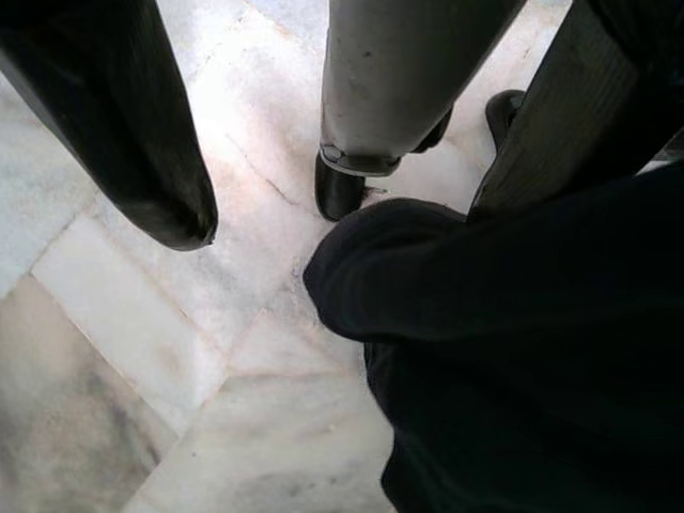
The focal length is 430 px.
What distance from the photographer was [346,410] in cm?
60.3

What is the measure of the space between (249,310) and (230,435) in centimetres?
17.8

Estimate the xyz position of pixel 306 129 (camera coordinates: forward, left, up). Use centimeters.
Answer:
(59.4, 4.7, 18.9)

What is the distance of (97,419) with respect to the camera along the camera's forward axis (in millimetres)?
587

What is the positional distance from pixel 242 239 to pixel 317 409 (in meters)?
0.261

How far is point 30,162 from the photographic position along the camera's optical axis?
57.8 cm

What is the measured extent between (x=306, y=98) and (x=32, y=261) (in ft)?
1.430

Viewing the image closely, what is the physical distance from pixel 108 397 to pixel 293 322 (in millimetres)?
274

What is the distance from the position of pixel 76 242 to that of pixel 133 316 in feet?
0.420

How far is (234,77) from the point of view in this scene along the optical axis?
1.934ft

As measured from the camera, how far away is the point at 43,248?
0.580 m

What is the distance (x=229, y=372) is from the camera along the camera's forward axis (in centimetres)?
59.5

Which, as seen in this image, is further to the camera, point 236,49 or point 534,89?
point 236,49

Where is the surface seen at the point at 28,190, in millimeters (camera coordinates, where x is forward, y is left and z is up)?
(578, 424, 102)

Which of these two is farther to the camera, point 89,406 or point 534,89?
point 89,406

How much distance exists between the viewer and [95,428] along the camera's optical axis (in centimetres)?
58.7

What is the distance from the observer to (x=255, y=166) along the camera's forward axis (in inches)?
23.31

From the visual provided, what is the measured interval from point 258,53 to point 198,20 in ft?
0.309

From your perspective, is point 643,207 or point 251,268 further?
point 251,268

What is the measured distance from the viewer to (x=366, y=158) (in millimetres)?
316

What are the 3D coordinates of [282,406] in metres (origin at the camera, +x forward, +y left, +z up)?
(0.599, 0.081, -0.198)
